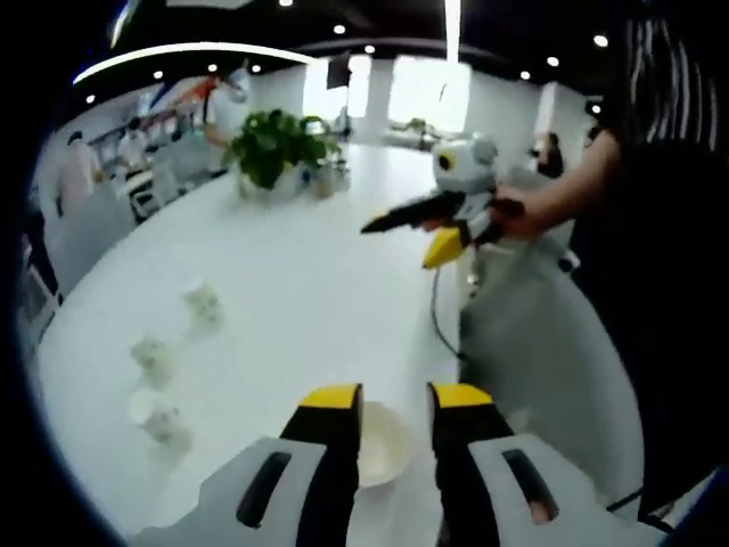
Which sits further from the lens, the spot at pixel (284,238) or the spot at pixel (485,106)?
The spot at pixel (485,106)
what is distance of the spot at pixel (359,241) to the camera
550 millimetres
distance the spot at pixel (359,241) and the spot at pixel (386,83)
5309 millimetres
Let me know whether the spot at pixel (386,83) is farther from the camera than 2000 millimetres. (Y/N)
Y
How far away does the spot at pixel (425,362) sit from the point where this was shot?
319 millimetres
